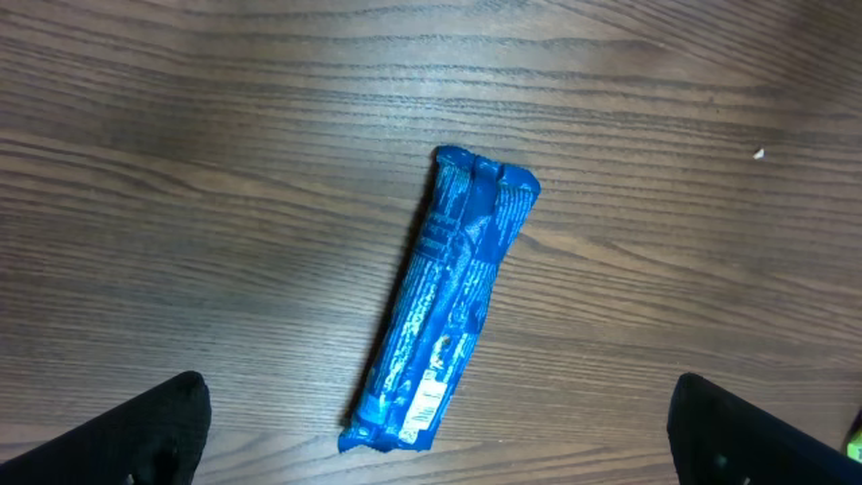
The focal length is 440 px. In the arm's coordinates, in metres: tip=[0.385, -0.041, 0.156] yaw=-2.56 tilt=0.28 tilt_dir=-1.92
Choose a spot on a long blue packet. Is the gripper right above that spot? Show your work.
Long blue packet: at (486, 190)
Where the gripper would land: (366, 222)
Gap right in the image: about 0.063 m
Gap up in the image: about 0.020 m
Image right, in the arm's axes = (cos(yaw), sin(yaw)) = (cos(-2.56), sin(-2.56)) = (-0.836, -0.549)
Image up, in the arm's axes = (-sin(yaw), cos(yaw)) = (0.549, -0.836)
Move = gap right * image right + gap up * image up = 0.063 * (-0.836, -0.549) + 0.020 * (0.549, -0.836) = (-0.042, -0.051) m
Goal = tip + move = (0.385, -0.041) + (-0.042, -0.051) = (0.343, -0.092) m
Distance to move = sqrt((-0.042)^2 + (-0.051)^2) = 0.066 m
Lined up (within 0.02 m)? 0.066 >= 0.02, so no
